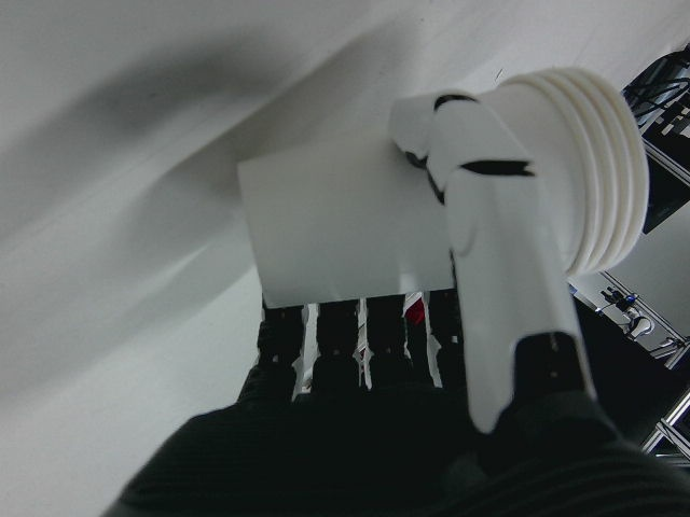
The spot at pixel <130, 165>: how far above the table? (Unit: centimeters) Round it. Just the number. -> 0
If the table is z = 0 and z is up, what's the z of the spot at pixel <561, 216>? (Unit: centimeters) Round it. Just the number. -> 10
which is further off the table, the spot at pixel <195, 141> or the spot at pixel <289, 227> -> spot at pixel <289, 227>
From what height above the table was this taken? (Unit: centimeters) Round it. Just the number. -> 11
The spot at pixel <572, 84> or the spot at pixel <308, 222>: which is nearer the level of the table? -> spot at pixel <308, 222>
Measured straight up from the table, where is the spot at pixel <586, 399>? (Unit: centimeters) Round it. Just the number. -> 12
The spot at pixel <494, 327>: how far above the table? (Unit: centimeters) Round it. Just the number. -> 11
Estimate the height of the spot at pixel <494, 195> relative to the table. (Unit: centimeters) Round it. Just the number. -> 9
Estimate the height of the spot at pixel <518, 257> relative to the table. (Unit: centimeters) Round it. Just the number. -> 10
